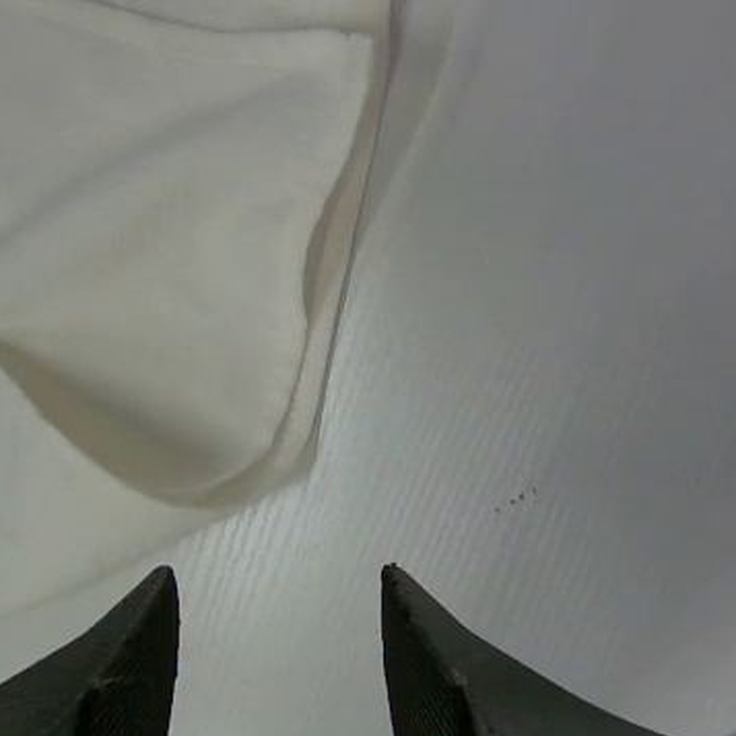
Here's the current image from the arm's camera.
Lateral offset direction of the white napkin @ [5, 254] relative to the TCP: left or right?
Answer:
left
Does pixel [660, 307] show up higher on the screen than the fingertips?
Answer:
yes
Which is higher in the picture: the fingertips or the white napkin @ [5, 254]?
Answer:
the white napkin @ [5, 254]
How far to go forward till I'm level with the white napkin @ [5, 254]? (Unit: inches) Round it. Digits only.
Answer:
7
